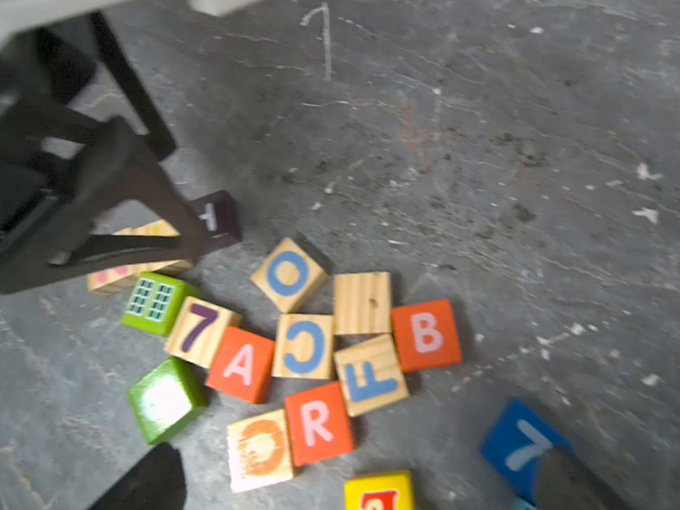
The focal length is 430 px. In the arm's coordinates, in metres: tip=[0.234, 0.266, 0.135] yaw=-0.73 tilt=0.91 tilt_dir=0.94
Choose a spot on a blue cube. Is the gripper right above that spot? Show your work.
Blue cube: pixel (521, 437)
Spot straight below the gripper: (403, 446)
Error right in the picture: about 0.054 m
Error up in the picture: about 0.004 m
Picture right, in the arm's axes = (cos(yaw), sin(yaw)) = (cos(-0.73), sin(-0.73)) = (0.745, -0.667)
Picture up, in the arm's axes = (-sin(yaw), cos(yaw)) = (0.667, 0.745)
Move = error right * picture right + error up * picture up = 0.054 * (0.745, -0.667) + 0.004 * (0.667, 0.745) = (0.043, -0.033) m
New position = tip + move = (0.234, 0.266) + (0.043, -0.033) = (0.277, 0.233) m
Distance to move = sqrt(0.043^2 + (-0.033)^2) = 0.054 m
Lined up (within 0.02 m)? 0.054 >= 0.02, so no
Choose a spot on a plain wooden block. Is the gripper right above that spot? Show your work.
Plain wooden block: pixel (360, 289)
Spot straight below the gripper: (403, 446)
Error right in the picture: about -0.020 m
Error up in the picture: about 0.070 m
Picture right, in the arm's axes = (cos(yaw), sin(yaw)) = (cos(-0.73), sin(-0.73)) = (0.745, -0.667)
Picture up, in the arm's axes = (-sin(yaw), cos(yaw)) = (0.667, 0.745)
Move = error right * picture right + error up * picture up = -0.020 * (0.745, -0.667) + 0.070 * (0.667, 0.745) = (0.032, 0.065) m
New position = tip + move = (0.234, 0.266) + (0.032, 0.065) = (0.266, 0.331) m
Distance to move = sqrt(0.032^2 + 0.065^2) = 0.072 m
Lined up (within 0.02 m)? 0.072 >= 0.02, so no
